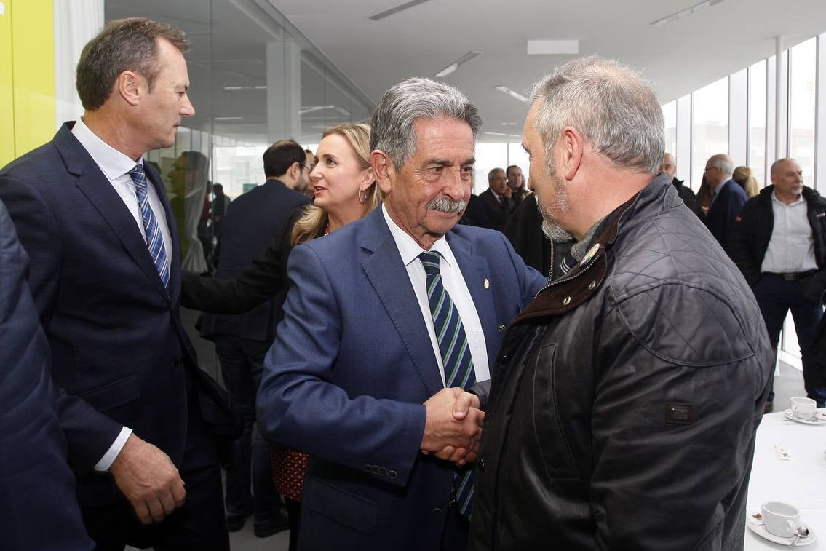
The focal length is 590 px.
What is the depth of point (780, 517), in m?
1.454
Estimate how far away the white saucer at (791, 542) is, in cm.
145.0
